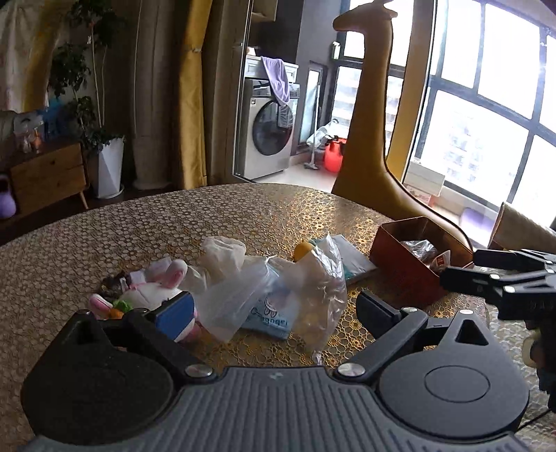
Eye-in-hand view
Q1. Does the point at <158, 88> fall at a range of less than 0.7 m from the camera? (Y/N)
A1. N

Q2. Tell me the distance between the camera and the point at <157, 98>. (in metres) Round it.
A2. 1.4 m

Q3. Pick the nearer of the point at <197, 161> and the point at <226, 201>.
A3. the point at <226, 201>

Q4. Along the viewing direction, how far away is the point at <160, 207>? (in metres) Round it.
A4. 0.6 m

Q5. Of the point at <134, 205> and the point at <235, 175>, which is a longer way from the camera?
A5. the point at <235, 175>

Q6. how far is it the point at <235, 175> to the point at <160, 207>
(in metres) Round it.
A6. 1.2 m

